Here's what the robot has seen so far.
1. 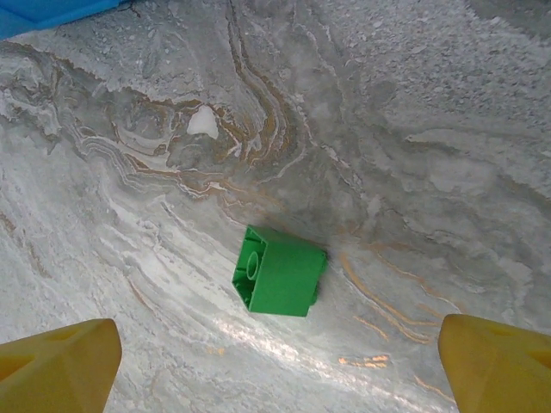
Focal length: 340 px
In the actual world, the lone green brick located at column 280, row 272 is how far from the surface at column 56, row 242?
18.5 centimeters
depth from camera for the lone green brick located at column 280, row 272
14.3 centimeters
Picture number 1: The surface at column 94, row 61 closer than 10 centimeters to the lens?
no
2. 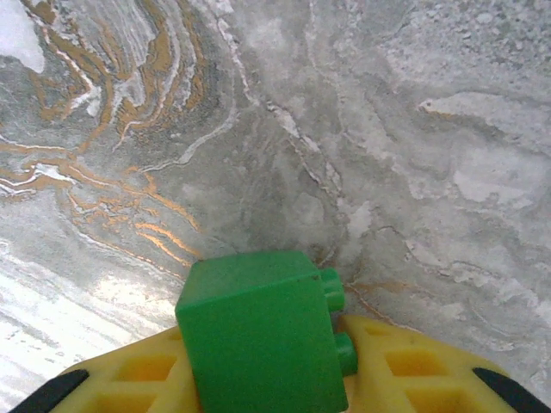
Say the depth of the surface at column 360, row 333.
7.9 centimeters
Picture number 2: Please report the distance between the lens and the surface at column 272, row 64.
8.4 centimeters
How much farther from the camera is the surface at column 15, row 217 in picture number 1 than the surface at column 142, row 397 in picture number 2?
19.9 centimeters
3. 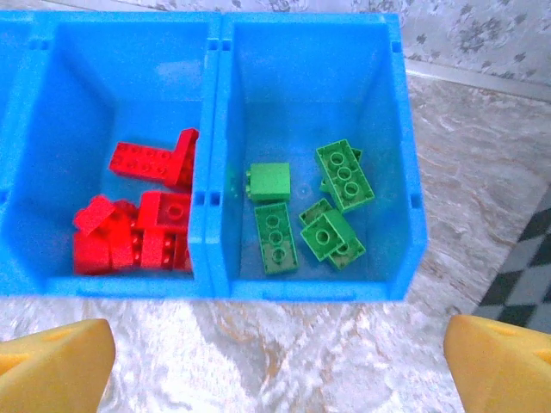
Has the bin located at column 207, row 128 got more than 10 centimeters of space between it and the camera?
yes
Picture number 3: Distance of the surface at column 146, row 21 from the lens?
28.3 centimeters
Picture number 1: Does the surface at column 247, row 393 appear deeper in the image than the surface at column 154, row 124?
no
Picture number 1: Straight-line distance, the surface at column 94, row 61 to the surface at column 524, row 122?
25.0 centimeters
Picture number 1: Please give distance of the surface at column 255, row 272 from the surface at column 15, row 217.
22.2 centimeters
